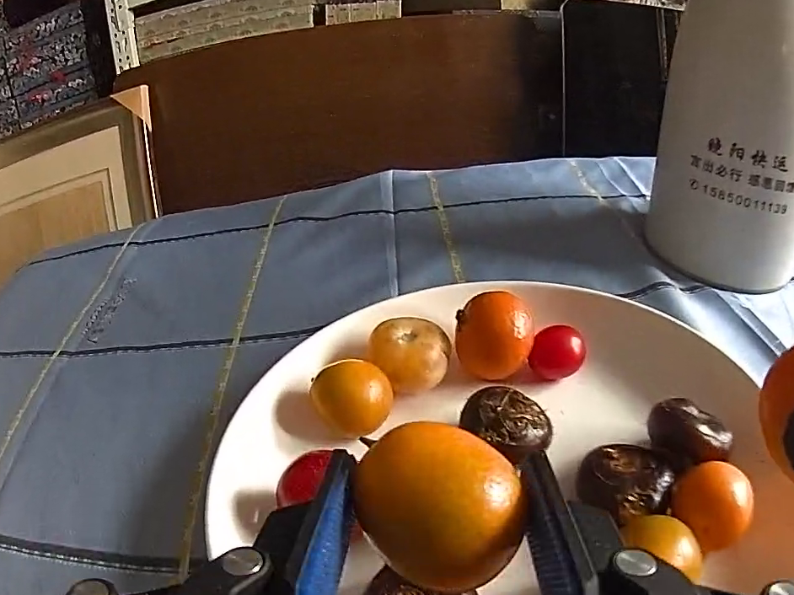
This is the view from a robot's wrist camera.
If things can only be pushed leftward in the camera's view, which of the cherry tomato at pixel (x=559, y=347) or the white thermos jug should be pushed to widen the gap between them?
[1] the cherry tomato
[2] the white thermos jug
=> [1] the cherry tomato
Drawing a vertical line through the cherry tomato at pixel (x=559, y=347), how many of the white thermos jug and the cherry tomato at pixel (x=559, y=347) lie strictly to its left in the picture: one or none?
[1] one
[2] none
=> [2] none
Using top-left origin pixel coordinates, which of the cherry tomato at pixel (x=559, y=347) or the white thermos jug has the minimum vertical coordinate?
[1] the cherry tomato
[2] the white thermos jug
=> [2] the white thermos jug
